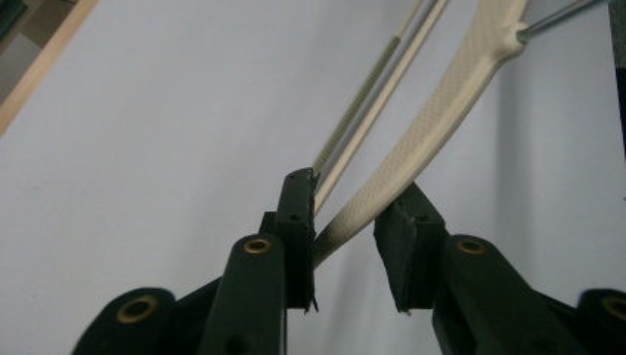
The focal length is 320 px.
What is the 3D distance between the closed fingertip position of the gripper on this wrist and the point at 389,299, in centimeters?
7.1

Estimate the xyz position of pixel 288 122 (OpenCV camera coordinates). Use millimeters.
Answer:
(-16, -37, 220)

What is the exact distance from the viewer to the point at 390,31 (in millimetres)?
226

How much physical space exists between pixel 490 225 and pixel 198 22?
0.299 meters

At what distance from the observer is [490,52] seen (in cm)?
6.0

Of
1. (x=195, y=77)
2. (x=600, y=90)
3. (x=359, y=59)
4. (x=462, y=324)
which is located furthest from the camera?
(x=195, y=77)

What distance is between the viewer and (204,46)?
0.934 ft

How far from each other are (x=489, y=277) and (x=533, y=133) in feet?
0.453

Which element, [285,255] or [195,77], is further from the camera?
[195,77]

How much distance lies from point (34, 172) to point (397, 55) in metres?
0.321

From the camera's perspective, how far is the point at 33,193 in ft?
0.886

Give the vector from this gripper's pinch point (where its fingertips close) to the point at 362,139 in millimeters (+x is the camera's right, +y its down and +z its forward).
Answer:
(20, -29, 83)

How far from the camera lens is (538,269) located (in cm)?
13.9

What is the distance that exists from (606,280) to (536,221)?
0.032 meters

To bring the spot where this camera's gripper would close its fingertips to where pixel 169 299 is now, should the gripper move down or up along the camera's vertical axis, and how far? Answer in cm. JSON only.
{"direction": "down", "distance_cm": 1.7}

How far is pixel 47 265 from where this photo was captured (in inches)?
9.05

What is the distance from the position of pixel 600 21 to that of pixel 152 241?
0.301 m

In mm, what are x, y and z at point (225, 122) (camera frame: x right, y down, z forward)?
(-64, -41, 238)

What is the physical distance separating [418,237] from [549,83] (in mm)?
159

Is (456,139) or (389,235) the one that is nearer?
(389,235)

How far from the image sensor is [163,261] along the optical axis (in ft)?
0.663

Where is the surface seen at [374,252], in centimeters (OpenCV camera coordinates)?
(3.2, 3.9, 16.5)

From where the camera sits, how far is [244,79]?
251 mm

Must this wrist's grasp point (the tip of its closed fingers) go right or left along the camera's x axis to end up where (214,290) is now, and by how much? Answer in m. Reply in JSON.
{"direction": "left", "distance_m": 0.032}

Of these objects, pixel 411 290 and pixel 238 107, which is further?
pixel 238 107

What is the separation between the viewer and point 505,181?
0.160m

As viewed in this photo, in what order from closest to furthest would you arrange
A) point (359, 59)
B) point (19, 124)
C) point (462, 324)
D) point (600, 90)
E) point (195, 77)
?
1. point (462, 324)
2. point (600, 90)
3. point (359, 59)
4. point (195, 77)
5. point (19, 124)
